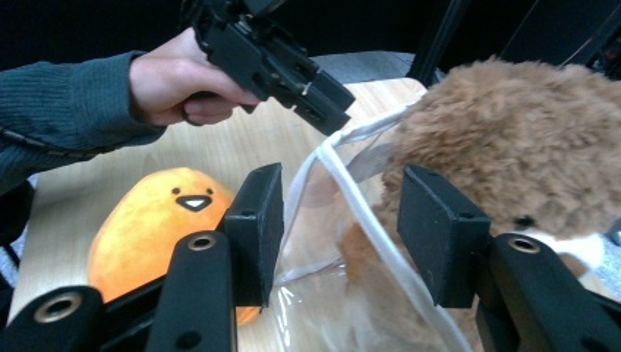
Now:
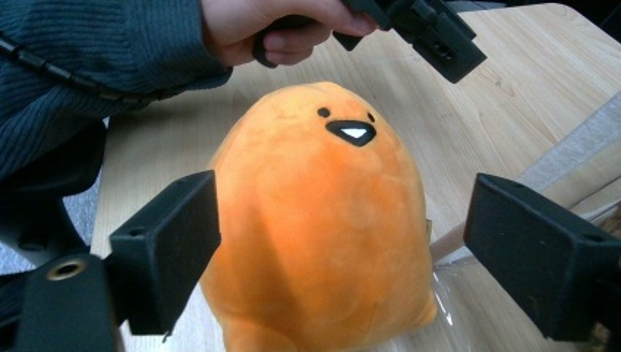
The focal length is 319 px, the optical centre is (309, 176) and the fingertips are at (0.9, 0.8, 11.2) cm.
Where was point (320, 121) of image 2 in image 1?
[172, 196]
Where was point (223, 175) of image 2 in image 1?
[107, 235]
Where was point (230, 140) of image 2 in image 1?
[116, 209]
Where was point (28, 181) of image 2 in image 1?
out of view
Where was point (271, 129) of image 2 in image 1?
[140, 203]
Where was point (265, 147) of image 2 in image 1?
[135, 215]
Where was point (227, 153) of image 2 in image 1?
[112, 219]
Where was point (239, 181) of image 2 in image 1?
[116, 238]
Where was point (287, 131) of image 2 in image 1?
[150, 204]
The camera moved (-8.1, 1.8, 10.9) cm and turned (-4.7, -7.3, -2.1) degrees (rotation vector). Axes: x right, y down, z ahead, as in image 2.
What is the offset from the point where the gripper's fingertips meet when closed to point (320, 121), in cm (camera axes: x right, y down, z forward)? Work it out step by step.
In image 1: (172, 196)
Lens distortion: small
Corrected for the turn = (172, 196) rotated by (4.7, 7.3, 2.1) degrees = (218, 165)
Disparity in x = 218 - 320 = -102 px
Pixels from centre = 218 - 309 = -91 px
Depth = (focal length * move right - pixels from centre * move ahead) / disparity = (319 * (-8.1) - (-91) * 10.9) / (-102) = (-2583.9 - (-991.9)) / (-102) = -1592 / (-102) = 15.6 cm
Right of the camera = (x - centre x) * depth / focal length = (320 - 309) * 15.6 / 319 = 0.5 cm
Down from the camera = (y - centre y) * depth / focal length = (121 - 176) * 15.6 / 319 = -2.7 cm
From the fingertips = (right, down, depth) - fingertips = (0.5, -2.7, 15.6) - (0.9, 0.8, 11.2) = (-0.4, -3.5, 4.4) cm
Between the fingers? no
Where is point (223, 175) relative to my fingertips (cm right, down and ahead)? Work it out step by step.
In image 1: (107, 235)
Lens distortion: small
Corrected for the turn = (107, 235) rotated by (4.7, 7.3, 2.1) degrees = (160, 199)
Disparity in x = 160 - 223 = -63 px
Pixels from centre = 160 - 309 = -149 px
Depth = (focal length * move right - pixels from centre * move ahead) / disparity = (319 * (-8.1) - (-149) * 10.9) / (-63) = (-2583.9 - (-1624.1)) / (-63) = -959.8 / (-63) = 15.2 cm
Right of the camera = (x - centre x) * depth / focal length = (223 - 309) * 15.2 / 319 = -4.1 cm
Down from the camera = (y - centre y) * depth / focal length = (175 - 176) * 15.2 / 319 = 0.0 cm
From the fingertips = (right, down, depth) - fingertips = (-4.1, 0.0, 15.2) - (0.9, 0.8, 11.2) = (-5.0, -0.8, 4.0) cm
Between the fingers? no
